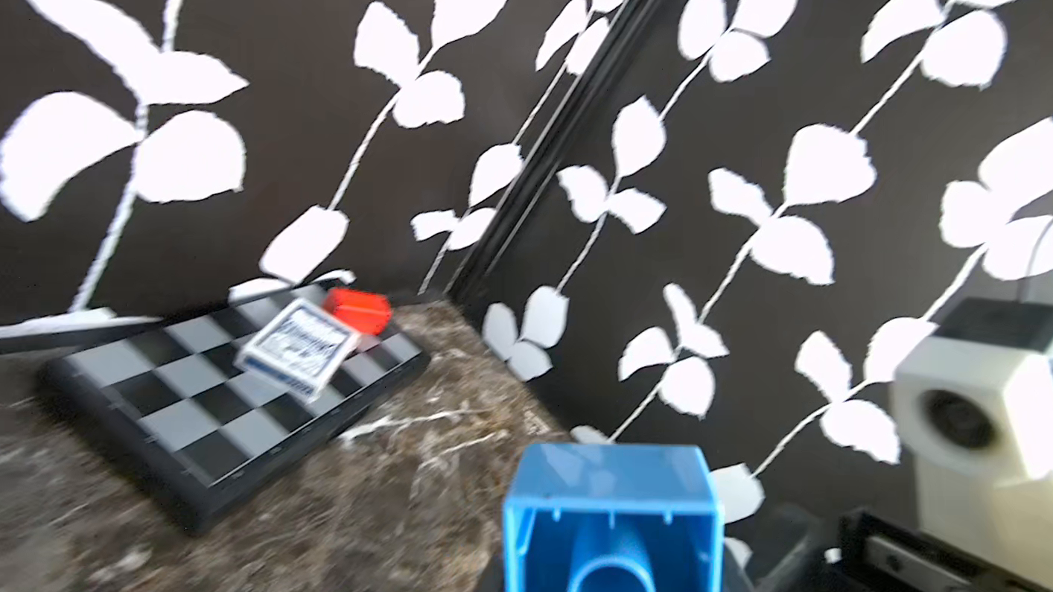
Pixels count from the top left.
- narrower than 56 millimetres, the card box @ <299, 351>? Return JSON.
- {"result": false}
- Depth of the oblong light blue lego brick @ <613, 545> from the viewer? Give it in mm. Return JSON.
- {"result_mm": 72}
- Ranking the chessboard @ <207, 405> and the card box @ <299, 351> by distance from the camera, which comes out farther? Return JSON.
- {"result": "card box"}
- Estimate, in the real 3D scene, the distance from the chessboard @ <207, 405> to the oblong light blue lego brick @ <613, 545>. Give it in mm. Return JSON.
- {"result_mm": 416}
